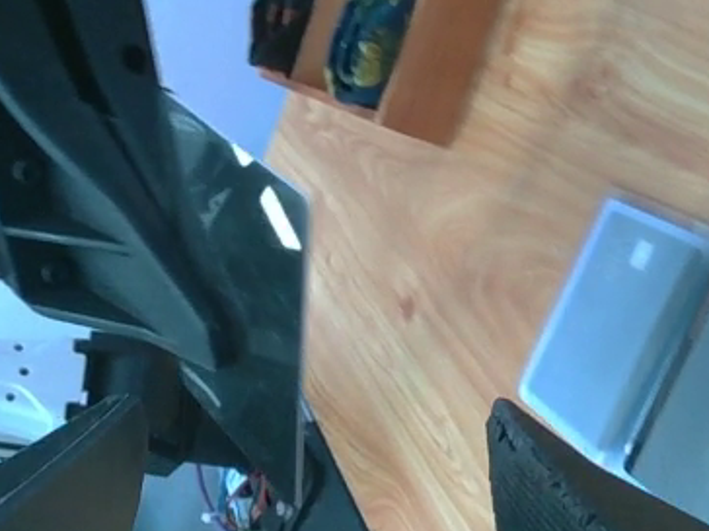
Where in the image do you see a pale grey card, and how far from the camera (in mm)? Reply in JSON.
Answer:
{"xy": [610, 318], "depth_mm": 337}

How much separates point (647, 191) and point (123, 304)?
9.10 inches

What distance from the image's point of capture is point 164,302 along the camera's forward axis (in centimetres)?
19.7

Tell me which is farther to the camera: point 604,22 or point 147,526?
point 147,526

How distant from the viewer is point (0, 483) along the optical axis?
0.097m

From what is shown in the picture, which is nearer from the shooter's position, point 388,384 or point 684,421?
point 684,421

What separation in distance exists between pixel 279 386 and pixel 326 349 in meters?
0.398

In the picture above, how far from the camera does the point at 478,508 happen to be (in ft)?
1.312

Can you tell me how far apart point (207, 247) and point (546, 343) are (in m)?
0.209

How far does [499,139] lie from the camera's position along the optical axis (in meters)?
0.460

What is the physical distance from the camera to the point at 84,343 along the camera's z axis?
0.554 meters

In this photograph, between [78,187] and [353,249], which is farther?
[353,249]

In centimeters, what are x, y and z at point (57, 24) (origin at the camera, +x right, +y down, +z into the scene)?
(-7.5, -6.1, 21.3)

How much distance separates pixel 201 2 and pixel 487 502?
55.5 centimetres

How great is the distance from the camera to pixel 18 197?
0.223 metres

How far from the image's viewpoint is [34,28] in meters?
0.206

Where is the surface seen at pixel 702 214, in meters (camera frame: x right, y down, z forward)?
(0.134, -0.019, 0.325)

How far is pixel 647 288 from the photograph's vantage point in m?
0.325
